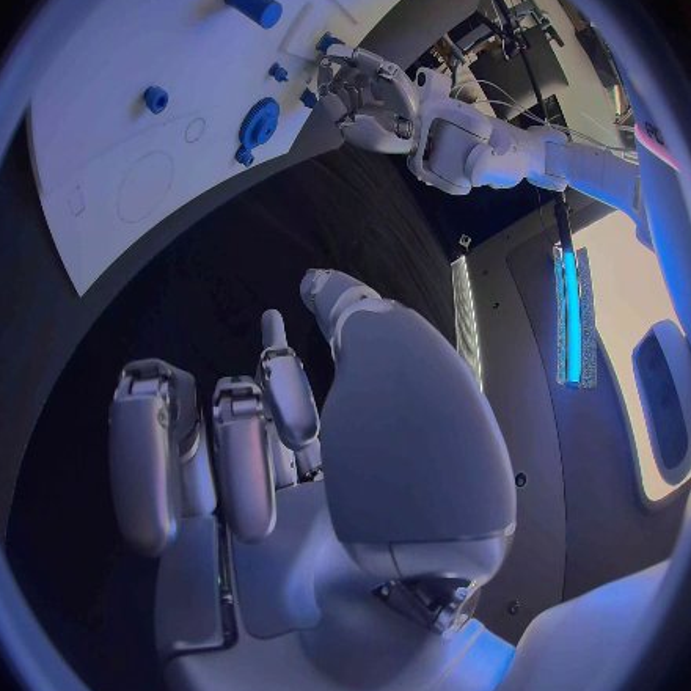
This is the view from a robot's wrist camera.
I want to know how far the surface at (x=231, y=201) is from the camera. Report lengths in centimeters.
33 centimeters
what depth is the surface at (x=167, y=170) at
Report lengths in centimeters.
13 centimeters
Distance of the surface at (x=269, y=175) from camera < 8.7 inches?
Nope
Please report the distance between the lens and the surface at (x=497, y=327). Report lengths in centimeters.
186 centimeters
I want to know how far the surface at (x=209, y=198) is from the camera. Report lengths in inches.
10 inches
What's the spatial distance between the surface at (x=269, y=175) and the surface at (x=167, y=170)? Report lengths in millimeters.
324 millimeters
